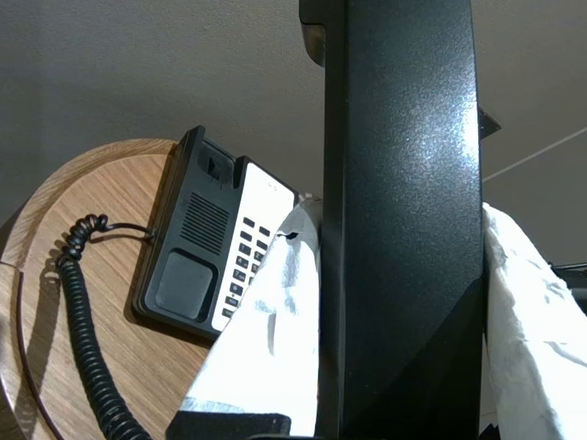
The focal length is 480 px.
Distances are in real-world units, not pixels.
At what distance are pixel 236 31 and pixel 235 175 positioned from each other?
6.03 inches

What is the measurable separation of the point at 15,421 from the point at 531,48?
28.88 inches

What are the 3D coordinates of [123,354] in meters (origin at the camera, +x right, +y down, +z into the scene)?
(-0.141, 0.114, 0.417)

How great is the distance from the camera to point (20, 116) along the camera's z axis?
57.9cm

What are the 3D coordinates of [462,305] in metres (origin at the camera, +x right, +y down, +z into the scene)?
(0.034, 0.017, 0.092)

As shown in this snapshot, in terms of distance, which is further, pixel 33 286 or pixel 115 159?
pixel 115 159

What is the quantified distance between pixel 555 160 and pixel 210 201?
32.06 inches

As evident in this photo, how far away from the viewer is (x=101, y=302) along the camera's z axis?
0.424m

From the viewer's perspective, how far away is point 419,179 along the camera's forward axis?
98 millimetres

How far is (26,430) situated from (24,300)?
93 mm

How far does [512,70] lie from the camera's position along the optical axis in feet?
2.303

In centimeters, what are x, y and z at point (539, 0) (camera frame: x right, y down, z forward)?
(31.3, -28.0, 57.7)

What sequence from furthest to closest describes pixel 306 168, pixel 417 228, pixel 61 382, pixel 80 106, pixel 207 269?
pixel 306 168
pixel 80 106
pixel 207 269
pixel 61 382
pixel 417 228

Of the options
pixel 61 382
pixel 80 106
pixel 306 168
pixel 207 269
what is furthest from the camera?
pixel 306 168

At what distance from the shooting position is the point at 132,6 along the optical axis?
0.475 m

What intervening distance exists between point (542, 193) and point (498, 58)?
439mm

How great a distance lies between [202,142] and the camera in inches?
20.78

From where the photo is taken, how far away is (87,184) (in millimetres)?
462

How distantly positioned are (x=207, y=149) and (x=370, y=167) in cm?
44.6

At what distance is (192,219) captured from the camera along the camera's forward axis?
48.4cm

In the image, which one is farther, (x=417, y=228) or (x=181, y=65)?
(x=181, y=65)

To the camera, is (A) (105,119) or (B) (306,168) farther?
(B) (306,168)

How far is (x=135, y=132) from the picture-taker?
64.8 centimetres
